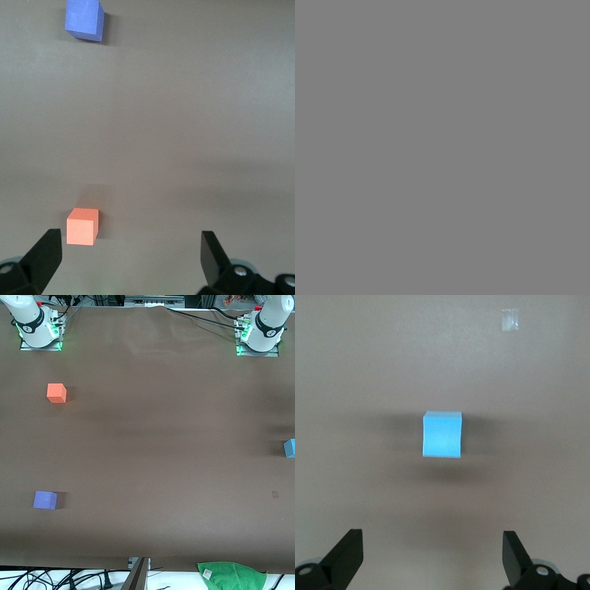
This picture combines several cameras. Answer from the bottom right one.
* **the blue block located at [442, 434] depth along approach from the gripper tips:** 192 mm.
